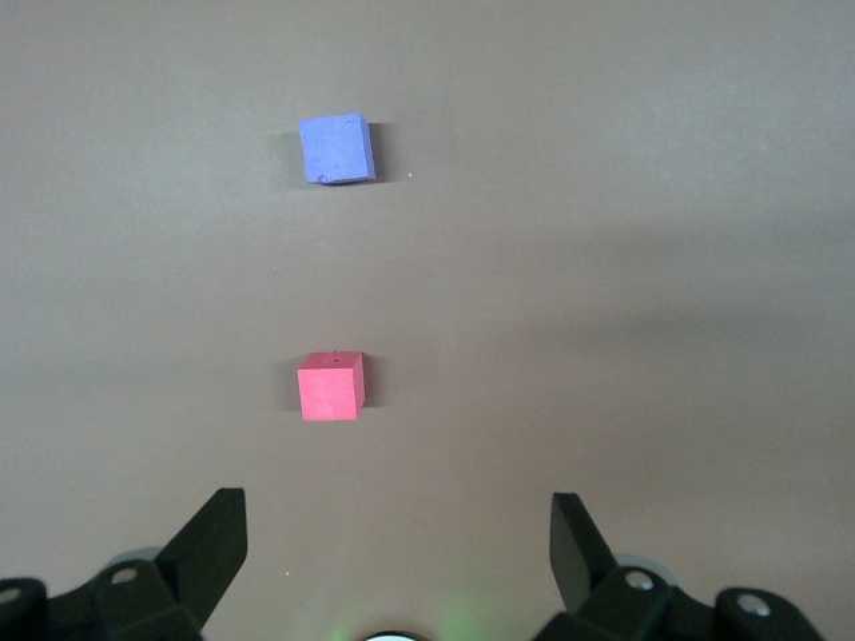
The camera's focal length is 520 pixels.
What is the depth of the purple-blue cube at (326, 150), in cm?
50.5
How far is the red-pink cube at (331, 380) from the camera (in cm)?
60.4
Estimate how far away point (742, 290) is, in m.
0.576
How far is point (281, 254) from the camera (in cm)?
57.9
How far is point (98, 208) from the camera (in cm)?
57.1
